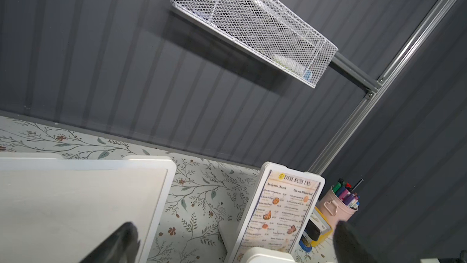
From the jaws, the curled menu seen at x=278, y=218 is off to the right as seen in the photo.
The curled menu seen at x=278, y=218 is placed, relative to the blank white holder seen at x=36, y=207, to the right in this shot.
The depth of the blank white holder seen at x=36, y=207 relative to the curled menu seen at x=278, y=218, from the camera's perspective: closer.
